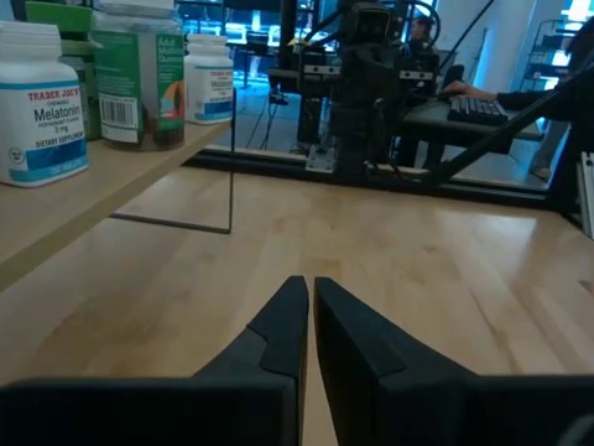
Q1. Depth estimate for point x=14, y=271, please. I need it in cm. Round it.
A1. Depth: 15 centimeters.

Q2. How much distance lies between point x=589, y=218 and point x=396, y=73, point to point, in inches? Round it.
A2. It's about 15 inches.

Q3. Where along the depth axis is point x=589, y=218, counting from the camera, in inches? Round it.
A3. Depth: 25 inches.

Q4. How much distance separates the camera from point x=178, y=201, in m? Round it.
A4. 0.59 meters from the camera.

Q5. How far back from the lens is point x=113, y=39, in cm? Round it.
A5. Somewhere near 27 centimeters.

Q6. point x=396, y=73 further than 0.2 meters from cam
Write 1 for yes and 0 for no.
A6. 1

